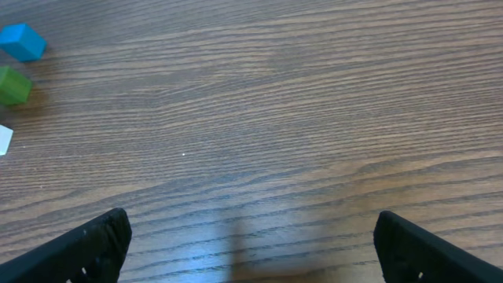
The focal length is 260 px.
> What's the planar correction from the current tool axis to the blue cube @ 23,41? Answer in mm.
Go 248 mm left and 41 mm up.
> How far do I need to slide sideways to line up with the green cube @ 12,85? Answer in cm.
24 cm left.
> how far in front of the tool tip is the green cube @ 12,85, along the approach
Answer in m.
0.17 m ahead.
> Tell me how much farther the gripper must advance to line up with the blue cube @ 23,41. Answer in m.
Around 0.22 m forward.
